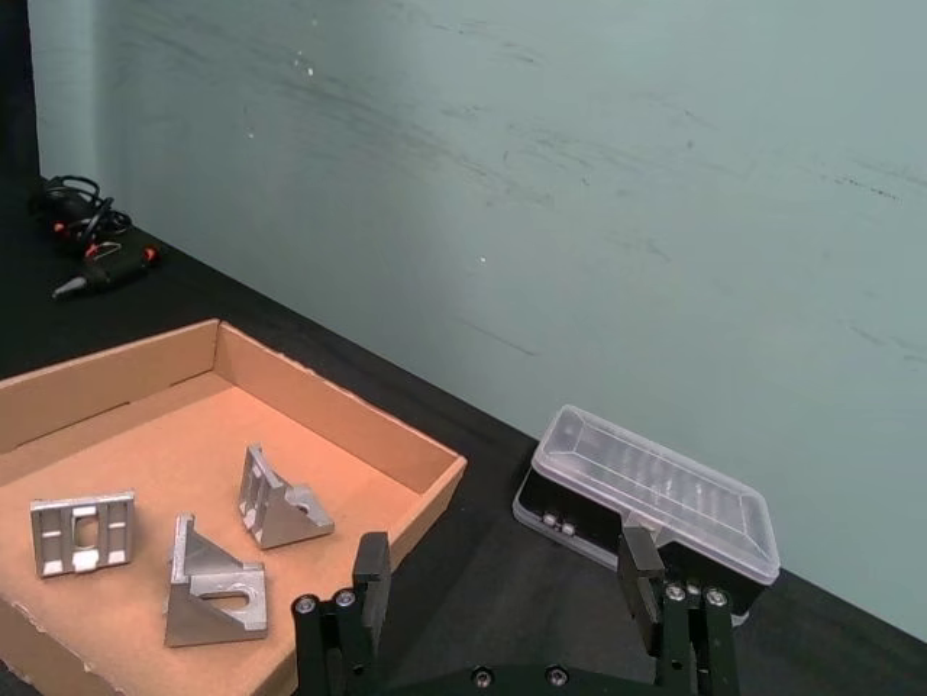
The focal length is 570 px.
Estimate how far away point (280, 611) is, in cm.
25.6
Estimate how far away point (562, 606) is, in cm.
31.5
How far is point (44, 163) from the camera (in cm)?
90.9
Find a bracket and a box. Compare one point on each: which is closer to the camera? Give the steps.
Bracket: pixel (281, 514), depth: about 27.6 cm
Box: pixel (600, 477), depth: about 35.1 cm
Comparison: 27.6 < 35.1
Closer: bracket
